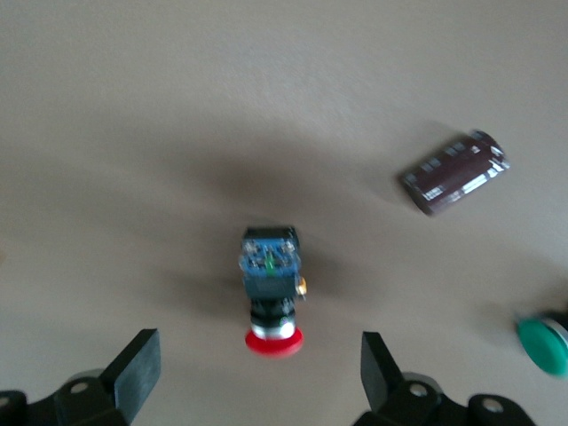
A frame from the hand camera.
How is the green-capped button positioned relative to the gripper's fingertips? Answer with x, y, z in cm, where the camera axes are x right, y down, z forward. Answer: (18.7, 2.9, 6.7)
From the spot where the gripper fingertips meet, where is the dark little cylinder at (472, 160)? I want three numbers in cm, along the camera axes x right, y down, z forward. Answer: (11.8, -9.1, 3.2)
